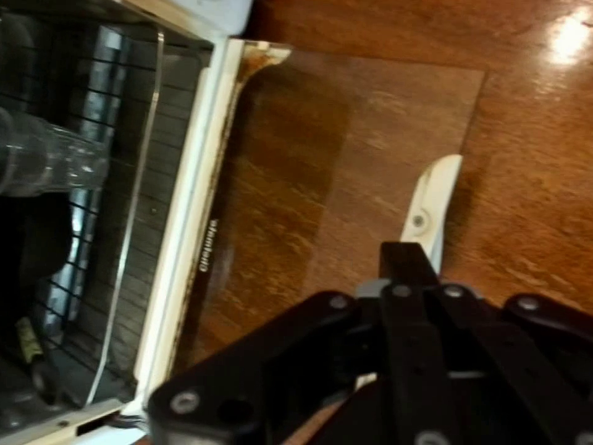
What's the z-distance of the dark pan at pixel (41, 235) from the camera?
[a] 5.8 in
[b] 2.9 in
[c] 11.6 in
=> c
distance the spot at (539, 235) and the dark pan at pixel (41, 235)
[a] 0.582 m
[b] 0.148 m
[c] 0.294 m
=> c
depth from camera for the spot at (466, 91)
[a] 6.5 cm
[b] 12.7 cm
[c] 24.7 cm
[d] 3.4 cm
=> c
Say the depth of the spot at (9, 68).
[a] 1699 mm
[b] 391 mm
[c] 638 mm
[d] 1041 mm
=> b
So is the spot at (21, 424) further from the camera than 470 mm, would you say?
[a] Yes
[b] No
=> b
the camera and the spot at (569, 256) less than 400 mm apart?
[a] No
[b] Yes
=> b
